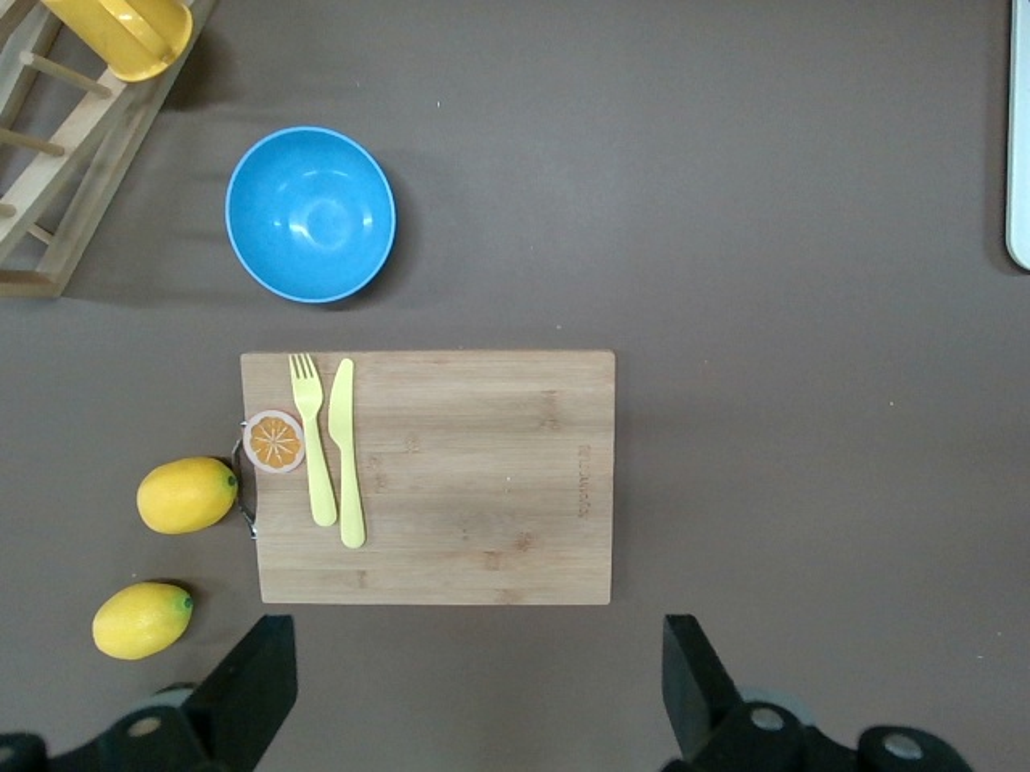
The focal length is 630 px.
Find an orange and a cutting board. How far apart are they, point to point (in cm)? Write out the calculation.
Orange: at (274, 435), depth ≈ 55.4 cm
Cutting board: at (488, 446), depth ≈ 55.7 cm
Difference in the image plane ≈ 19.1 cm
Depth difference = 55.7 - 55.4 = 0.3 cm
Distance = √(difference in the image plane² + depth difference²) = √(19.1² + 0.3²) = 19.1 cm
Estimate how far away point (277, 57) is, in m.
0.521
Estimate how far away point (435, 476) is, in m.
0.562
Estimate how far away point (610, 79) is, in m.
0.518
